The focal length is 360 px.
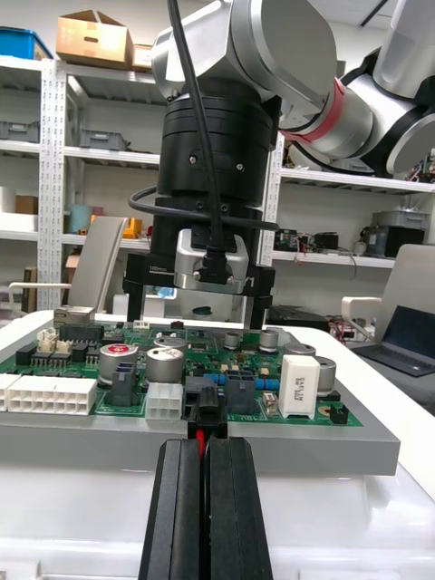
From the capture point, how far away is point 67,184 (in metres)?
2.432

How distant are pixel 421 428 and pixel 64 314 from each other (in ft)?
1.486

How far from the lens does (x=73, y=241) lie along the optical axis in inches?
93.70

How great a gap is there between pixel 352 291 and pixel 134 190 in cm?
202.8

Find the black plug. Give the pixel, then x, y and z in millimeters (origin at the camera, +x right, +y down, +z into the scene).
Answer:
[206,410], at (-3, 42, 123)

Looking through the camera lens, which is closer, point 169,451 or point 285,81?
point 169,451

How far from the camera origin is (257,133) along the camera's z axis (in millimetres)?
274

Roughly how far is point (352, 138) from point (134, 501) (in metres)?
0.402

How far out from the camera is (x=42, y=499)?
0.466 feet

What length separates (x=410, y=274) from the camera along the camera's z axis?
1718 millimetres

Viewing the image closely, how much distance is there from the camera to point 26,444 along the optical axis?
0.137 m

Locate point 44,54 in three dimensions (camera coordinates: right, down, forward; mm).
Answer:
(-1054, -1457, 2186)

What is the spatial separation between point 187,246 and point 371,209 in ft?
10.688

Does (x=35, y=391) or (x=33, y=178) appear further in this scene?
(x=33, y=178)

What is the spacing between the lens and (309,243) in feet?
9.791

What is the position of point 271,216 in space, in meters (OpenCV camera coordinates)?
(0.406, -0.518, 2.537)

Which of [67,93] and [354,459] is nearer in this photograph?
[354,459]

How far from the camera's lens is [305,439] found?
14.3 cm
